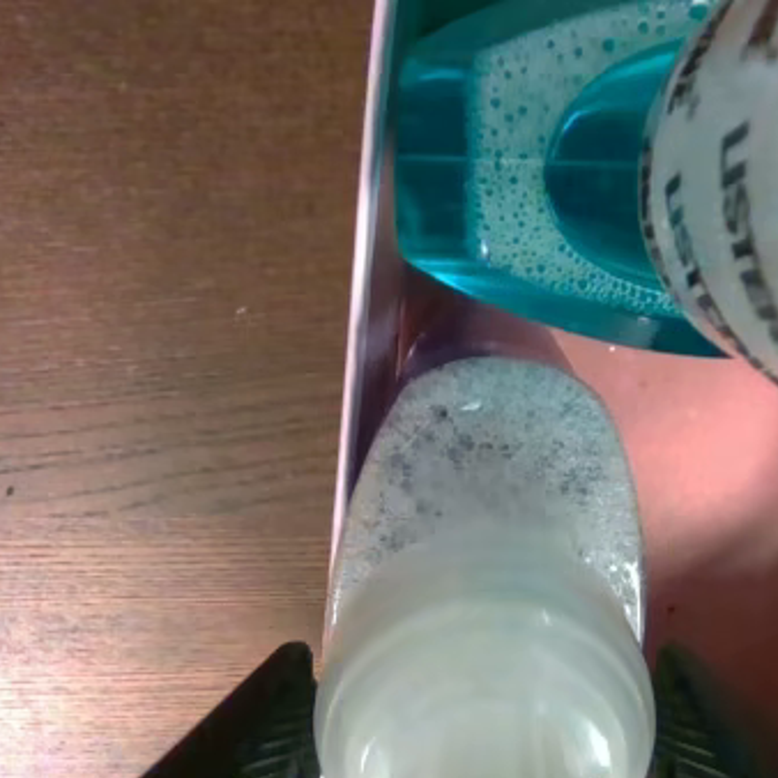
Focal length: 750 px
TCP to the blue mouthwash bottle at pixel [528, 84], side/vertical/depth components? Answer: 4 mm right, 69 mm up, 3 mm forward
